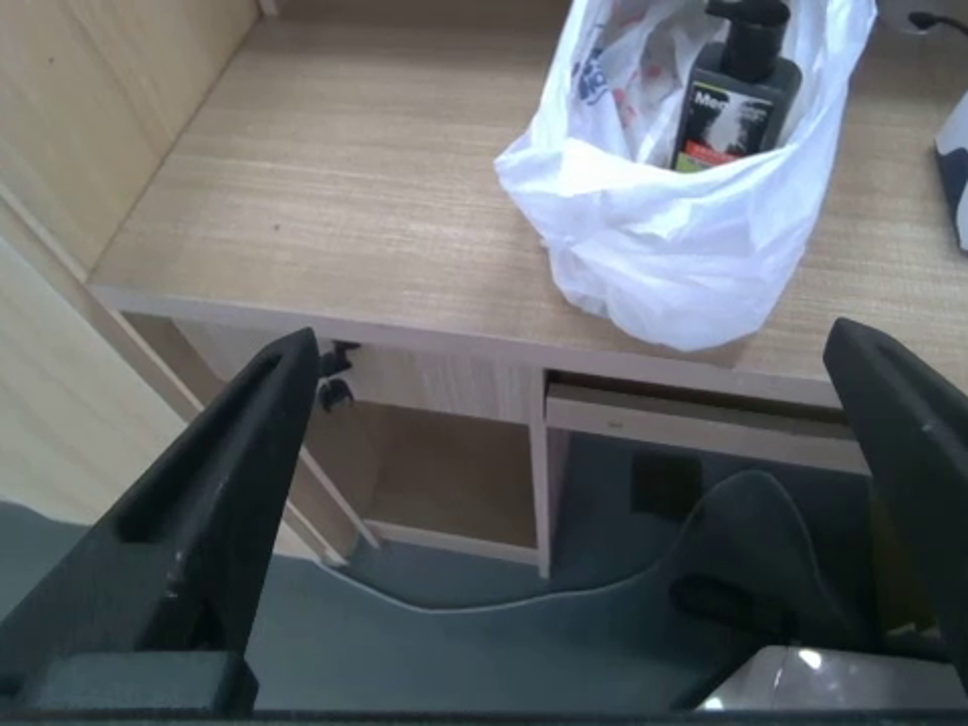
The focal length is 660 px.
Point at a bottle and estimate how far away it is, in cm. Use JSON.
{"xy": [743, 81], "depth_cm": 36.0}
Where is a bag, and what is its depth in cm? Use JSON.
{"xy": [676, 245], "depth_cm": 30.3}
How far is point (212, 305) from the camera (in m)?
0.422
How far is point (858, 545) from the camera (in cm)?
95.5
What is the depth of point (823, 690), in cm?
78.7
